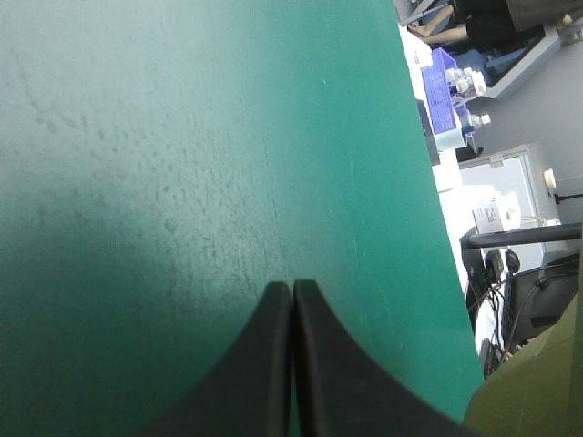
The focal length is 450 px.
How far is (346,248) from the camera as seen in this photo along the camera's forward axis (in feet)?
1.590

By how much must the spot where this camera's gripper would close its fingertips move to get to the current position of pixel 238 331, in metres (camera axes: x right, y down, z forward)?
(-0.038, 0.067, 0.208)

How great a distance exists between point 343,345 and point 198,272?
0.235 metres

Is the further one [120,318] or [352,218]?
[352,218]

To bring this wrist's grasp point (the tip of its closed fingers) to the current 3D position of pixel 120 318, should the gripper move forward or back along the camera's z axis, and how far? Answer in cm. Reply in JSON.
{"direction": "forward", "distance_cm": 13.3}

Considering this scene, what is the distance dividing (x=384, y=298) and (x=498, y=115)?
12.856 ft

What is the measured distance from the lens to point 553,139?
3.672m

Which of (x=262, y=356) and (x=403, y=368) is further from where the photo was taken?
(x=403, y=368)

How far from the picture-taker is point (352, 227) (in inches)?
19.85

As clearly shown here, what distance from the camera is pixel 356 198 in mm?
527

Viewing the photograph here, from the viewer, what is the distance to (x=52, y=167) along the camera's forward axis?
0.237 m

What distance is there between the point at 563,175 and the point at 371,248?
3.694 meters

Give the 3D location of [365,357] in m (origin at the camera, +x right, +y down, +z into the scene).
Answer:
(0.014, 0.029, 0.080)

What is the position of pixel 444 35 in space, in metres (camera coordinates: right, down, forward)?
(1.286, -1.325, 3.728)

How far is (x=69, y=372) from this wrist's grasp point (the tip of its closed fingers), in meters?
0.162

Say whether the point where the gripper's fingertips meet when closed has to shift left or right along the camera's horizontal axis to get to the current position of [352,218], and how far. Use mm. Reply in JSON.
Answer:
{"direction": "right", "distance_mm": 71}

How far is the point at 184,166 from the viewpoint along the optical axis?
1.032ft

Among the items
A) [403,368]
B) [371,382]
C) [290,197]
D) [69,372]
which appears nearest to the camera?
[371,382]

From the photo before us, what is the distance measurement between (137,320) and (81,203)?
0.242 ft

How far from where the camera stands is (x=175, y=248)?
0.295m

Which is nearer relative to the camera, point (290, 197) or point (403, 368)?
point (290, 197)

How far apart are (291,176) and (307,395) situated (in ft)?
1.145

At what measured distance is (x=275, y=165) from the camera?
405 mm

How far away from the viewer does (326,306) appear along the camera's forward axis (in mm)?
100

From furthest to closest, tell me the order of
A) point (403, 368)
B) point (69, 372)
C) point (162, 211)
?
1. point (403, 368)
2. point (162, 211)
3. point (69, 372)

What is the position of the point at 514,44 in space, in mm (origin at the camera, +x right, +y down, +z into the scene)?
(1839, -1240, 3706)

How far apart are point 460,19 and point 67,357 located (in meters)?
4.027
